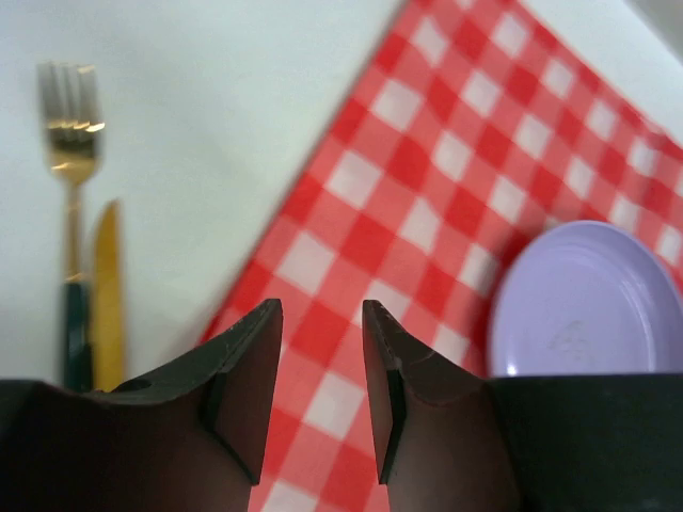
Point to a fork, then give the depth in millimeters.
(70, 139), 214 mm
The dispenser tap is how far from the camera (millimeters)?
not in this picture
